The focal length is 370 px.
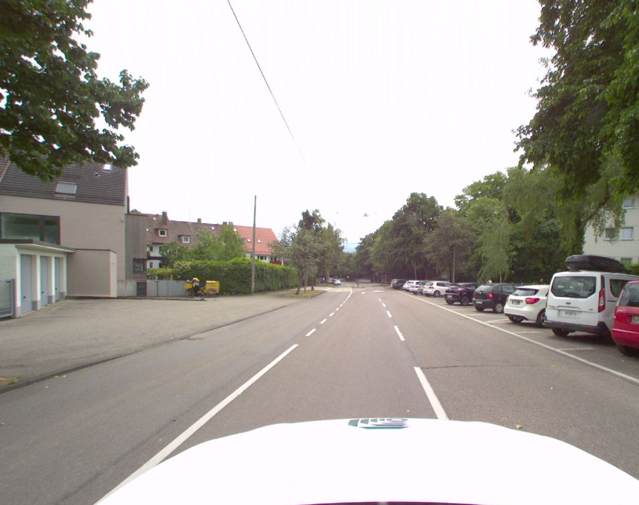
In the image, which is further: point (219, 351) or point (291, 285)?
point (291, 285)

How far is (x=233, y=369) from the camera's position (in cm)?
665

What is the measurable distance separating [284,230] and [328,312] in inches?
637

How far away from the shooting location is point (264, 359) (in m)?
7.24

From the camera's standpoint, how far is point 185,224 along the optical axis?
70546 mm

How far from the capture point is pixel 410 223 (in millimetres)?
53376

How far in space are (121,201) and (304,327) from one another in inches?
1011

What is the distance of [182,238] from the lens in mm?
66082

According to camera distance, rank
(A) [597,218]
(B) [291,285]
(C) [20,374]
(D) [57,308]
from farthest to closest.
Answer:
(B) [291,285] → (A) [597,218] → (D) [57,308] → (C) [20,374]

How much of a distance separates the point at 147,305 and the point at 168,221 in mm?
53627

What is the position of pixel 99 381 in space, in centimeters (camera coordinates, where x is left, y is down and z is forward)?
(336, 200, 614)

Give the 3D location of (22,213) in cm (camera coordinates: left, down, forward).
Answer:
(2043, -257, 2934)

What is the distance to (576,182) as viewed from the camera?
938 cm

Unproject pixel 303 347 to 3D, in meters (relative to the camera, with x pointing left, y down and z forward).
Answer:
(0.32, 2.21, 8.58)

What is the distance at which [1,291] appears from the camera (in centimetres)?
1320

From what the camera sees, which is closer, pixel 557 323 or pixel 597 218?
pixel 557 323

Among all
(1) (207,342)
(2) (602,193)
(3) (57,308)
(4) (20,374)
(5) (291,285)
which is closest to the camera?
(4) (20,374)

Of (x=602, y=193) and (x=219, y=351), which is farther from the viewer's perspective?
(x=602, y=193)

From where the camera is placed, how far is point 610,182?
37.2ft

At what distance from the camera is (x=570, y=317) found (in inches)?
330

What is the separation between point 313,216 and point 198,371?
133 ft

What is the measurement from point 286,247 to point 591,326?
1041 inches

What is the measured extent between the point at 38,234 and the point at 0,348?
985 inches
